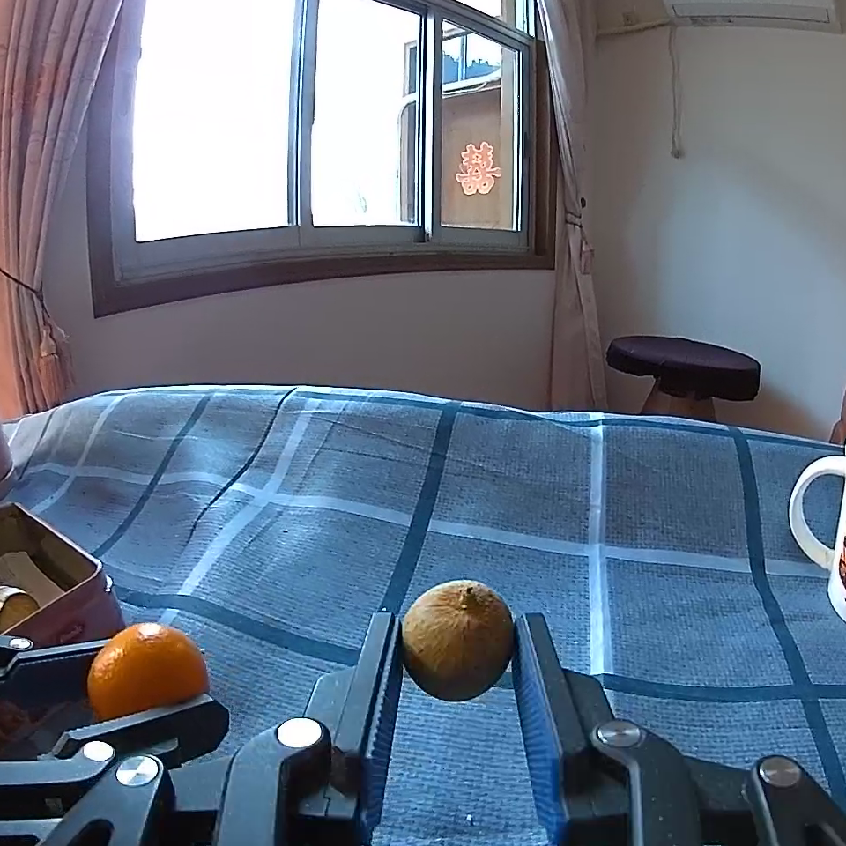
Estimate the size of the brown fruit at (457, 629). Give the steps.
Actual size ≈ 2.6 cm
Edge pixels: (453, 580), (463, 701)
Size in pixels = sqrt((463 - 453)^2 + (701 - 580)^2) = 121 px
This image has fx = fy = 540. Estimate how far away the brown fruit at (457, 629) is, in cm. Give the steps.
Distance from the camera = focal length * actual size / size in pixels = 540 * 2.6 / 121 = 11.6 cm
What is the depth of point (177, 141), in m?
1.007
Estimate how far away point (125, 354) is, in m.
1.036
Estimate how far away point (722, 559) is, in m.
0.292
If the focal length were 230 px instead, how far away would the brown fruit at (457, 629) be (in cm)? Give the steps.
Distance from the camera = focal length * actual size / size in pixels = 230 * 2.6 / 121 = 4.9 cm
